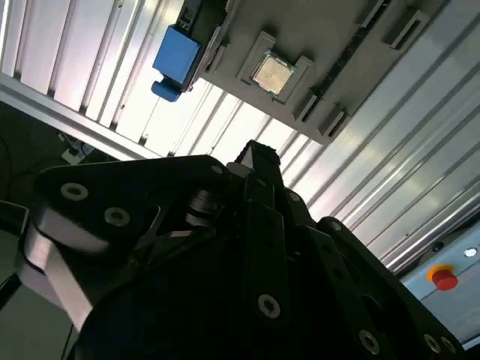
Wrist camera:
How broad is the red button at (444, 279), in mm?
About 28 mm.
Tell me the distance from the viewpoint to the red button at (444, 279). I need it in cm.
About 40.2 cm.
